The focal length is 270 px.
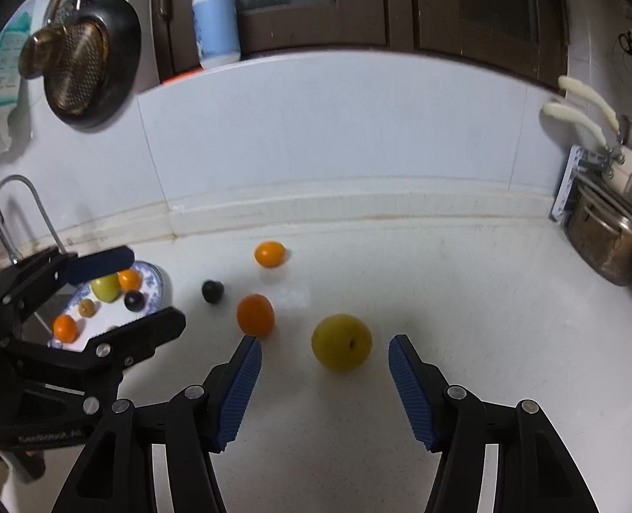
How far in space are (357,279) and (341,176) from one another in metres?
0.161

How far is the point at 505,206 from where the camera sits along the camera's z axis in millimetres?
377

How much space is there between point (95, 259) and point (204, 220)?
27.2cm

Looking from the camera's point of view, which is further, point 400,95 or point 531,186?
point 531,186

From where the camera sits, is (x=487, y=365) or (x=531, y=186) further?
(x=531, y=186)

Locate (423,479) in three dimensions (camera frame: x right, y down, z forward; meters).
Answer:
(0.077, 0.160, 0.132)

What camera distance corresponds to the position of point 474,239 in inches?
13.62

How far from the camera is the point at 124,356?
86 millimetres

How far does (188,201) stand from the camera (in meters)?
0.391

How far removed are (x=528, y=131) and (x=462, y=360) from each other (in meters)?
0.385

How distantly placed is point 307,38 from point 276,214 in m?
0.280

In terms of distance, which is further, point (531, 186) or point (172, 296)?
point (531, 186)

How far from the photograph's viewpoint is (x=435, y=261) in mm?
316

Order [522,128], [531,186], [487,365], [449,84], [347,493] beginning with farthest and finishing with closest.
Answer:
1. [531,186]
2. [522,128]
3. [449,84]
4. [487,365]
5. [347,493]

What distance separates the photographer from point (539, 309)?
0.770 feet

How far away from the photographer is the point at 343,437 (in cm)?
16.8

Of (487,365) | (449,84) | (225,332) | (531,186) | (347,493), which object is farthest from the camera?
(531,186)

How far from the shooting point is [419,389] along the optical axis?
0.247ft

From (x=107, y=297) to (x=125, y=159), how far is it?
0.219m

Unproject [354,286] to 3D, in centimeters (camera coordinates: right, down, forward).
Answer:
(4.3, 3.3, 29.5)

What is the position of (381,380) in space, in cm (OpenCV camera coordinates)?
(5.5, 10.5, 20.5)

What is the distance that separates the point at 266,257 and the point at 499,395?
29.0 cm

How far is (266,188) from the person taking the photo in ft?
1.259
